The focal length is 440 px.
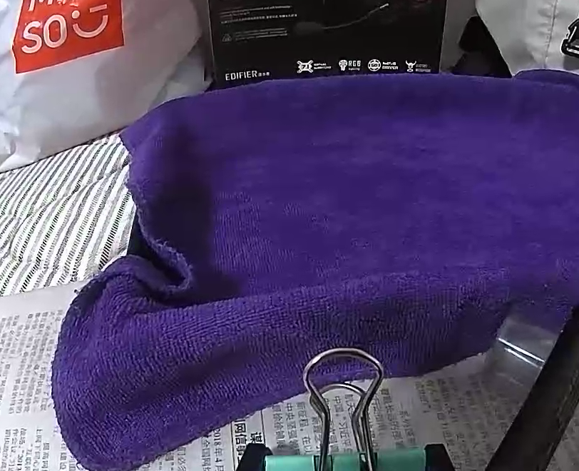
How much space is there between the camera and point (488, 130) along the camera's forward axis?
0.939ft

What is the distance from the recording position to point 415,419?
4.81 inches

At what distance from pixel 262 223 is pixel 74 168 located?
0.19m

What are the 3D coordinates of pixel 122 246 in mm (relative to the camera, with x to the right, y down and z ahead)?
(-86, 2, 215)

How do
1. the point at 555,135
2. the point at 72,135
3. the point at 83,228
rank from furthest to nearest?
the point at 72,135 → the point at 555,135 → the point at 83,228

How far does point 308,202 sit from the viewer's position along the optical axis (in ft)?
0.71

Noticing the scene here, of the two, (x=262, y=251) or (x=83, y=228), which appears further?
(x=83, y=228)

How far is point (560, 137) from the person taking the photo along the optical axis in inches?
11.14

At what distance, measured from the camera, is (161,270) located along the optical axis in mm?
145

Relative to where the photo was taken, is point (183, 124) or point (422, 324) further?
point (183, 124)

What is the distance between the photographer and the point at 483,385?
5.09 inches

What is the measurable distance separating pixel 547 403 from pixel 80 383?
0.14 metres

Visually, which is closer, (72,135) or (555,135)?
(555,135)

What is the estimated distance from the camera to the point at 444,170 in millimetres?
238

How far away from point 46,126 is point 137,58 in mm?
89

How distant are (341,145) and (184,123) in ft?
0.32

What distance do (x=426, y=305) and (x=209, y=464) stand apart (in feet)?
0.26

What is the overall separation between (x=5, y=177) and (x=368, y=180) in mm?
306

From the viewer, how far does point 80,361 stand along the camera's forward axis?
0.11 metres

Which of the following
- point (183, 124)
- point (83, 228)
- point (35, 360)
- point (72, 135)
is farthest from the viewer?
point (72, 135)

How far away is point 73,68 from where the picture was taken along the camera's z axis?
0.932 feet

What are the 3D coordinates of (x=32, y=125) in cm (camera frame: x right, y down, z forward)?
(-20.8, -10.1, 30.7)

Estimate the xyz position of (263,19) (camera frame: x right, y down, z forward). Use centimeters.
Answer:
(-2.8, -19.3, 35.5)
